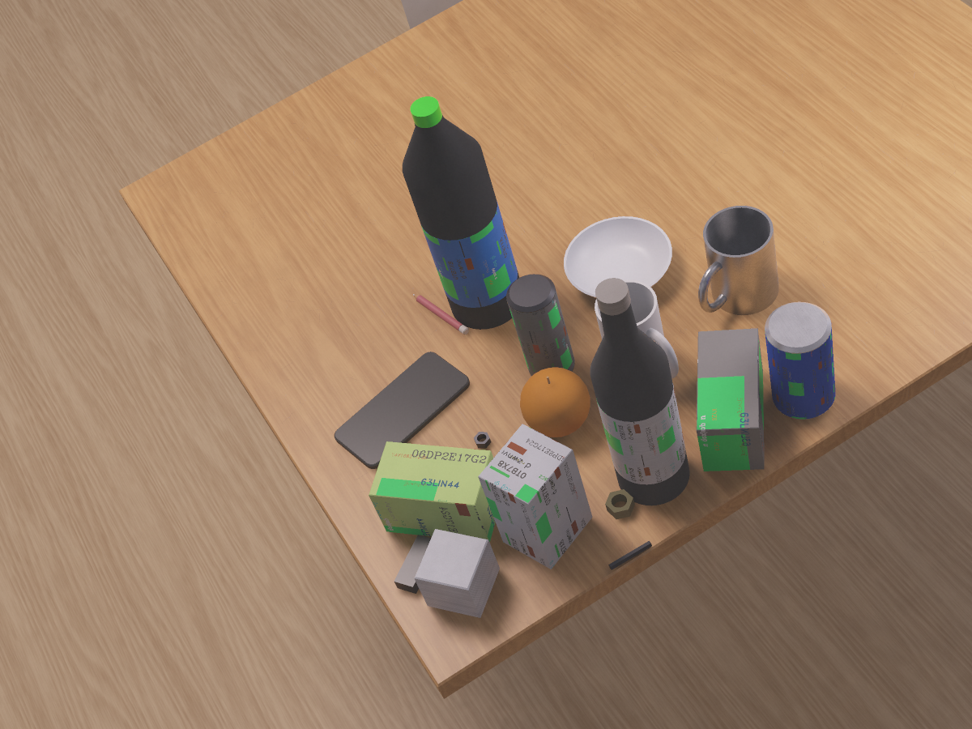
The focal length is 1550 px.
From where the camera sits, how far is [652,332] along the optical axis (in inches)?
64.11

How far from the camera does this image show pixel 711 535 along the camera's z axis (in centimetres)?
261.7

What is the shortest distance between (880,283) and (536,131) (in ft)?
1.650

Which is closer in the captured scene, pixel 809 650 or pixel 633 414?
pixel 633 414

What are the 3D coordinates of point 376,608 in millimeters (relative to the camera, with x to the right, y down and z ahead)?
(-189, 420, 2667)

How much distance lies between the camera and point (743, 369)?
62.79 inches

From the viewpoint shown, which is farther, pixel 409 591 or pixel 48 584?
pixel 48 584

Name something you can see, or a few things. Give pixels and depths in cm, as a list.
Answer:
- bowl (617, 253): 182.5 cm
- can (800, 360): 154.9 cm

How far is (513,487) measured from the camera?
1.505 m

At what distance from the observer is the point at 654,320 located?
5.367 ft

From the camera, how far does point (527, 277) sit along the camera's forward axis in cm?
165.6

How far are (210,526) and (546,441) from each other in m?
1.454

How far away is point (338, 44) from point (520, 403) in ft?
7.068

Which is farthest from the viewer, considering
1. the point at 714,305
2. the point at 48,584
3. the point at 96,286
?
the point at 96,286

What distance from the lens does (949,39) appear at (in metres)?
1.933

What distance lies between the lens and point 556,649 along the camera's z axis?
8.357 feet

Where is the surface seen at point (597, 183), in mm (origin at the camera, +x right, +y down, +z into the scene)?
(137, -223, 1909)

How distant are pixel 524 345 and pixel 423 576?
29.2cm
